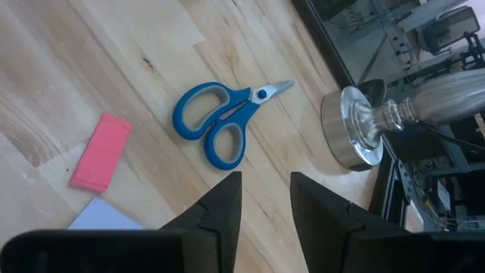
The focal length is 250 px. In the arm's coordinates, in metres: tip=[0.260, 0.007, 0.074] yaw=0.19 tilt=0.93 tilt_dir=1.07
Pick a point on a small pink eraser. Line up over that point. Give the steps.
Small pink eraser: at (103, 152)
Where the gripper would land: (171, 193)
Error right in the image ~ -0.050 m
Error up in the image ~ 0.022 m
Image right, in the arm's axes = (cos(yaw), sin(yaw)) = (cos(0.19), sin(0.19)) = (0.982, 0.189)
Image up, in the arm's axes = (-sin(yaw), cos(yaw)) = (-0.189, 0.982)
Move = error right * image right + error up * image up = -0.050 * (0.982, 0.189) + 0.022 * (-0.189, 0.982) = (-0.053, 0.012) m
Goal = tip + move = (0.260, 0.007) + (-0.053, 0.012) = (0.207, 0.019) m
Length of the move = sqrt((-0.053)**2 + 0.012**2) = 0.054 m
Already lined up (within 0.02 m)? 0.054 >= 0.02, so no
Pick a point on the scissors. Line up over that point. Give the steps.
Scissors: at (248, 98)
Where the gripper would land: (171, 193)
Error right in the image ~ 0.070 m
Error up in the image ~ 0.099 m
Image right, in the arm's axes = (cos(yaw), sin(yaw)) = (cos(0.19), sin(0.19)) = (0.982, 0.189)
Image up, in the arm's axes = (-sin(yaw), cos(yaw)) = (-0.189, 0.982)
Move = error right * image right + error up * image up = 0.070 * (0.982, 0.189) + 0.099 * (-0.189, 0.982) = (0.050, 0.110) m
Goal = tip + move = (0.260, 0.007) + (0.050, 0.110) = (0.310, 0.117) m
Length of the move = sqrt(0.050**2 + 0.110**2) = 0.121 m
Already lined up (within 0.02 m)? 0.121 >= 0.02, so no
